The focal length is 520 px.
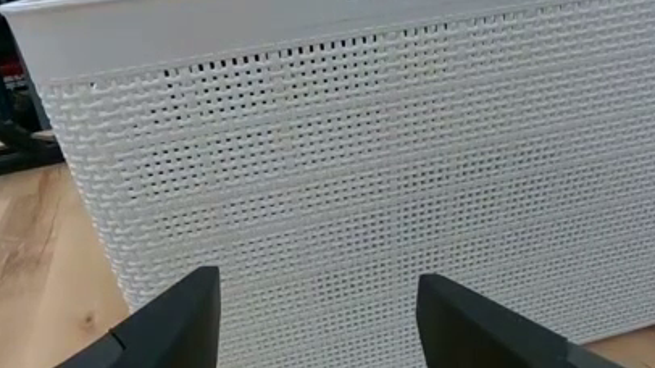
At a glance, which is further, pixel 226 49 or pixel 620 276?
pixel 620 276

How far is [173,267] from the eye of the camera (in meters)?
0.204

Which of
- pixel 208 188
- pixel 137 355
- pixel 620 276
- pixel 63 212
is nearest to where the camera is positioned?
pixel 137 355

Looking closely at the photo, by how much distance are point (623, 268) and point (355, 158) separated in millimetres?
174

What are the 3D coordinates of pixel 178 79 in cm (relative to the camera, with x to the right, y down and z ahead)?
(-5.0, -3.5, 17.1)

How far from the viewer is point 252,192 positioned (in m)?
0.199

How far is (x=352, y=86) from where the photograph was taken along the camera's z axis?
191mm

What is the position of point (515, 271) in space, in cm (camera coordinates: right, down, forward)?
(9.0, 4.3, 26.2)

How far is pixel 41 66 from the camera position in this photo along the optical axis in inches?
6.18

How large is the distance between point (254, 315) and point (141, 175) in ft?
0.273

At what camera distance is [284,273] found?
0.725 ft

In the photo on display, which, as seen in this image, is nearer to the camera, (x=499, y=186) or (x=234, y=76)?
(x=234, y=76)

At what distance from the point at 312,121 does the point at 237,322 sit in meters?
0.096

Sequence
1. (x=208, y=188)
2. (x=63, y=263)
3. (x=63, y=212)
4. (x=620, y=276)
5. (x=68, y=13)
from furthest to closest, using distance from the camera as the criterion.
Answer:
(x=63, y=212) → (x=63, y=263) → (x=620, y=276) → (x=208, y=188) → (x=68, y=13)

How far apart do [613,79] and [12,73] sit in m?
2.796

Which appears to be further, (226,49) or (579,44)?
(579,44)

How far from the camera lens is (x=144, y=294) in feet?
0.678

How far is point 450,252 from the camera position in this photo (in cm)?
24.4

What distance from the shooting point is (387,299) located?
24.6 cm

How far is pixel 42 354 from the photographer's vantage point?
0.330m

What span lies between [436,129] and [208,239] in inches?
3.92

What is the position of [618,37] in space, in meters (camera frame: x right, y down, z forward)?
(0.113, -0.057, 0.218)

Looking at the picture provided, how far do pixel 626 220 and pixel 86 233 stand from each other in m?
0.441
